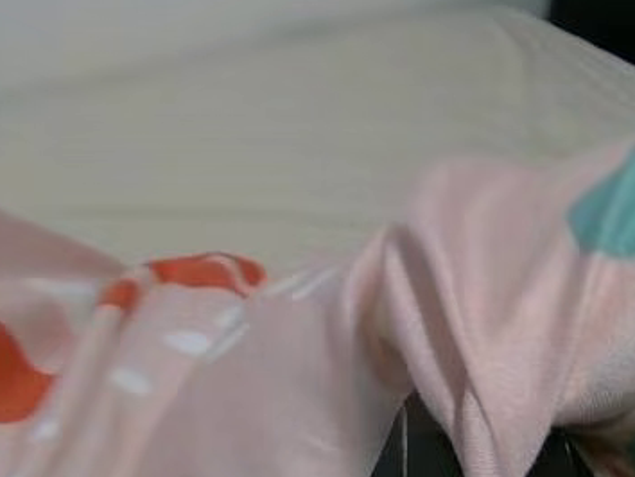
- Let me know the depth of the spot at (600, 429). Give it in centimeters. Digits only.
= 8.6
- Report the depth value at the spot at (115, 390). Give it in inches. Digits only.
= 6.8
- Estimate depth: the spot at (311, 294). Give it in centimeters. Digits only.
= 14.0
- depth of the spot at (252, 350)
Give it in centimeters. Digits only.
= 14.4
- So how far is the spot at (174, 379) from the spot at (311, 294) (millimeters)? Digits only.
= 48
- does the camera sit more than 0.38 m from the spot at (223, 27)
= Yes
